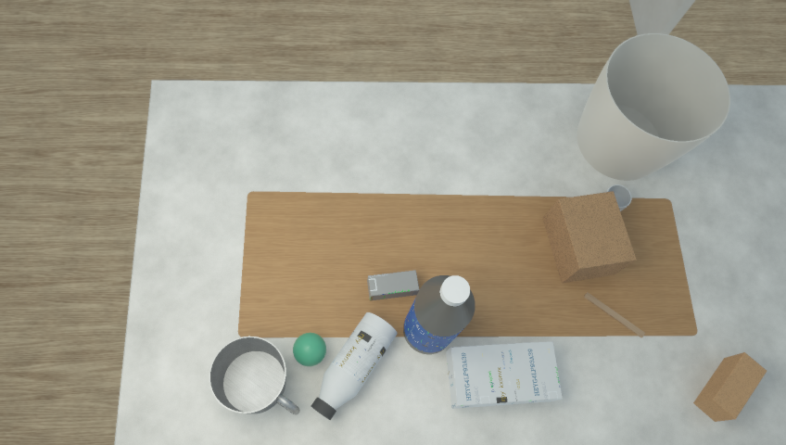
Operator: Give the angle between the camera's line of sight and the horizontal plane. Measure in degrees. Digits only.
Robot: 68
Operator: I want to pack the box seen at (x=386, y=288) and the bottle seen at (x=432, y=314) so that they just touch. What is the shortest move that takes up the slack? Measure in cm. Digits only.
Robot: 1.5
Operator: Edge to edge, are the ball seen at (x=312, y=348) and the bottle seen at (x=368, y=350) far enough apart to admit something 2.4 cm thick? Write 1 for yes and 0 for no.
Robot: 0
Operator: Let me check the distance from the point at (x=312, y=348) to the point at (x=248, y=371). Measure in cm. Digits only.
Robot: 9.4
